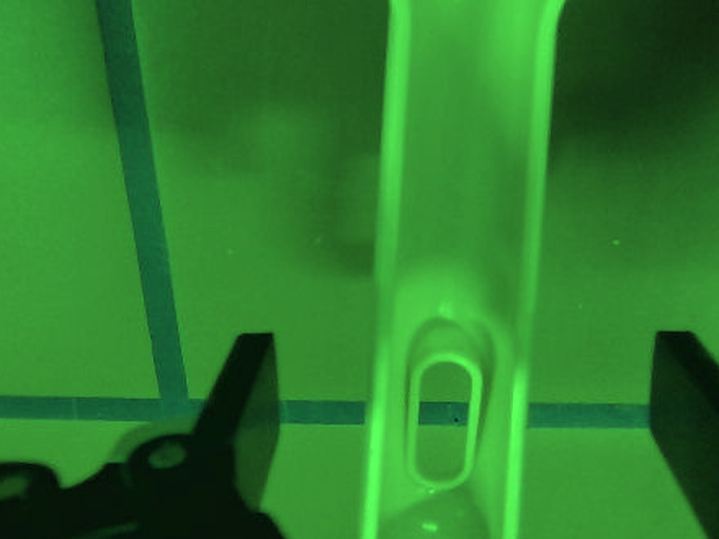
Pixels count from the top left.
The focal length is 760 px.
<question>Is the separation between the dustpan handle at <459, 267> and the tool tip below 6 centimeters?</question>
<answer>yes</answer>
